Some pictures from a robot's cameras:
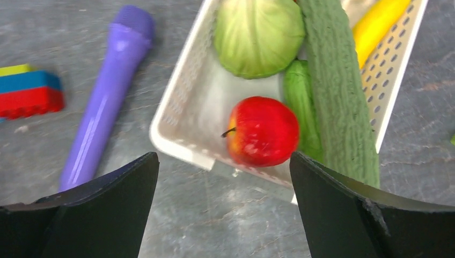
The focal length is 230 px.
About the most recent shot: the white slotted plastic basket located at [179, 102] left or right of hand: left
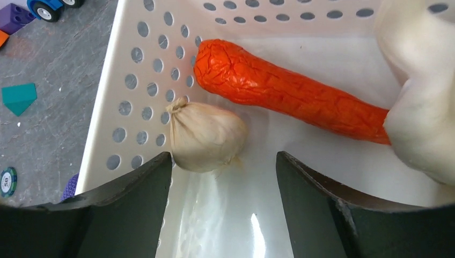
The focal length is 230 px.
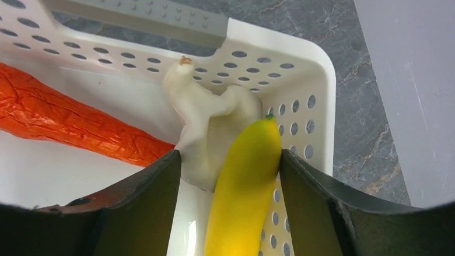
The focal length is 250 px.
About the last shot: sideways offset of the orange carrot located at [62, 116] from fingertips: 9.3cm to the left
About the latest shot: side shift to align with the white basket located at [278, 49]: 2.5cm to the right
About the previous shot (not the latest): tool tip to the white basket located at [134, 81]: 6.9cm
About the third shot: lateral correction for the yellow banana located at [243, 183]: 0.8cm to the right
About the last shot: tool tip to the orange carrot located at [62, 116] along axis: 1.1cm
